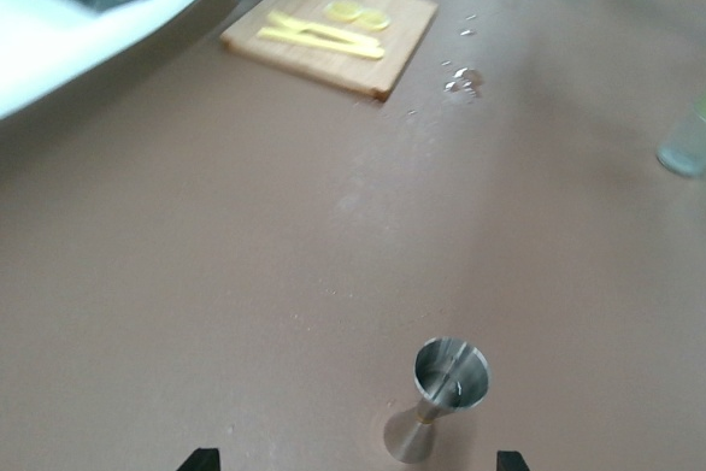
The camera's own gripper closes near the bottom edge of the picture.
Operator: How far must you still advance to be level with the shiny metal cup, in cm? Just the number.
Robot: 14.0
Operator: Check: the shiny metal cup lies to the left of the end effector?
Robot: no
